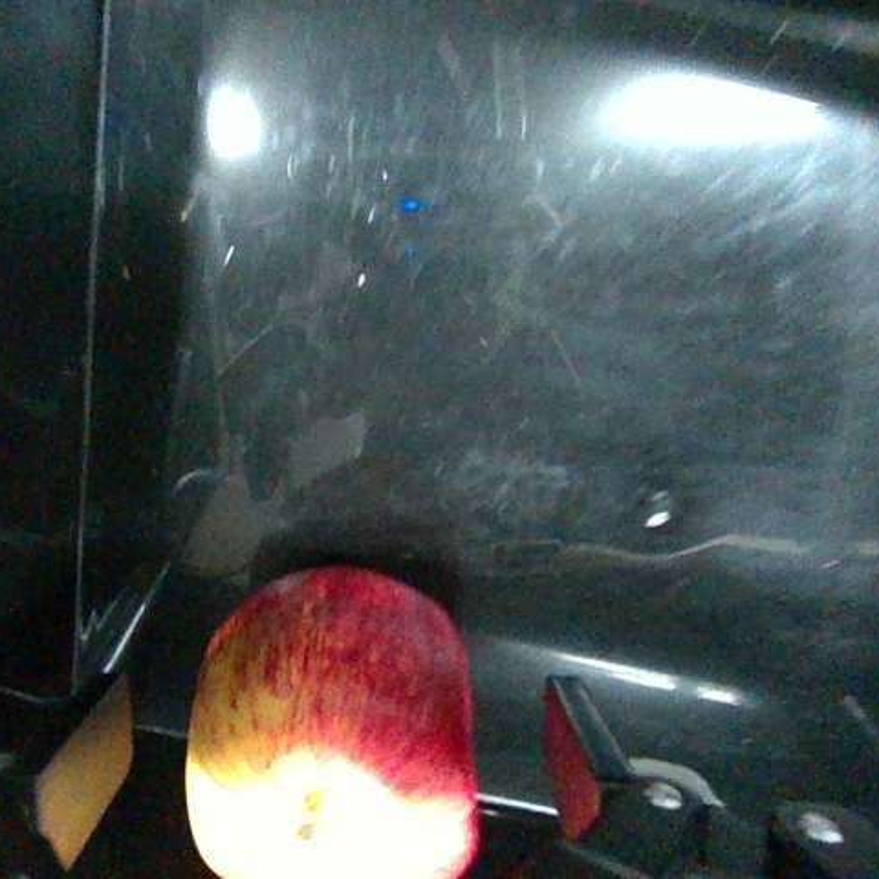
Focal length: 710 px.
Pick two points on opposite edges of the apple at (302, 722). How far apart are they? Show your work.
Physical span ≈ 6.1 cm
Edge pixels: (191, 722), (473, 722)
Span in pixels = 473 − 191 = 282 px
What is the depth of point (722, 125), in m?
0.150
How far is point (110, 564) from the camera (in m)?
0.203
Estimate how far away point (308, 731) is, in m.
0.137
